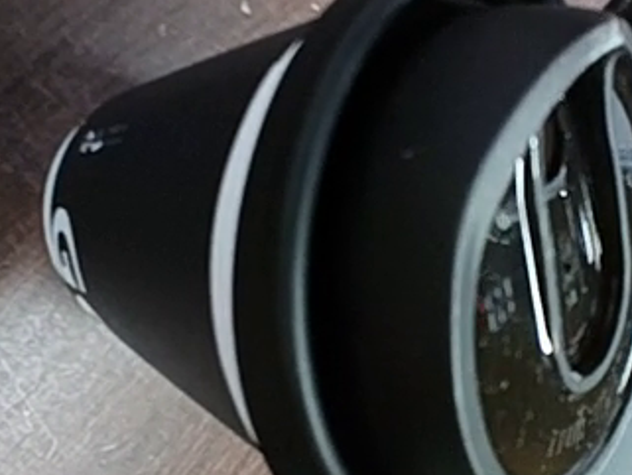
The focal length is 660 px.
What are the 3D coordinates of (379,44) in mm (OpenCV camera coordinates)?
(7, -22, 74)

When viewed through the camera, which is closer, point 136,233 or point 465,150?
point 465,150

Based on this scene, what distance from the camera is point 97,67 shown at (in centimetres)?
15.8

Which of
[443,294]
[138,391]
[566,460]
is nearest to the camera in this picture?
[443,294]

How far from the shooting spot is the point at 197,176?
0.083 metres

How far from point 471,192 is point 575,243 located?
0.104ft

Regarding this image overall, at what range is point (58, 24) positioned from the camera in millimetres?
149

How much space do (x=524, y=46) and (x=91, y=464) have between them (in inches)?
6.07

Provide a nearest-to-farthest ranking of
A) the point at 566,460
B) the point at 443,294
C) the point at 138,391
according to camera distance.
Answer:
the point at 443,294, the point at 566,460, the point at 138,391

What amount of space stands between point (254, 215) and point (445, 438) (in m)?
0.030

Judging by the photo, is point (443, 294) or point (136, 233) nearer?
point (443, 294)

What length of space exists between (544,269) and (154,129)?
6.2 centimetres

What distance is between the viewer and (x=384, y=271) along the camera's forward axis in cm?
6.4

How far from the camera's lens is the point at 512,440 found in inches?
2.87

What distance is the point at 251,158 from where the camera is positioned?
0.234ft

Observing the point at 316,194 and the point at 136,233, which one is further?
the point at 136,233

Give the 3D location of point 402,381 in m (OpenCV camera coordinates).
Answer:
(0.009, 0.014, 0.065)

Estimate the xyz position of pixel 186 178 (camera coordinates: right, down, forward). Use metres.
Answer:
(-0.017, -0.008, 0.086)

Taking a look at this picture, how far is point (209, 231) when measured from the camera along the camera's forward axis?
78 millimetres

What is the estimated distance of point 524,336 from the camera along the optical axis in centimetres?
7.4

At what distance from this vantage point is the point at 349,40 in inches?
2.74

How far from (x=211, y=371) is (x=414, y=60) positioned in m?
0.046

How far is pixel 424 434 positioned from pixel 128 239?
5.8cm
